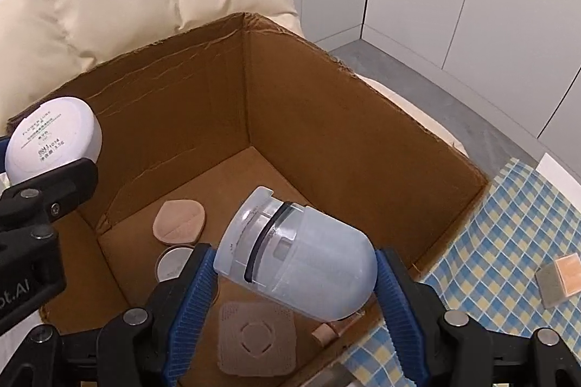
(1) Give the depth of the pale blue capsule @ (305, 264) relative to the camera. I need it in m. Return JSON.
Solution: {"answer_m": 0.106}
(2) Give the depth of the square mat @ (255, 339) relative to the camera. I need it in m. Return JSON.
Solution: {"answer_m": 0.326}
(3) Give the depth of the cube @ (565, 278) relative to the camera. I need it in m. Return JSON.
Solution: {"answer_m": 0.289}
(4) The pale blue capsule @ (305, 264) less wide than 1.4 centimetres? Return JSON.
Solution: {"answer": false}
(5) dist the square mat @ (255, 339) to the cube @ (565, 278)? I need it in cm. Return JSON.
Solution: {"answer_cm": 37.4}
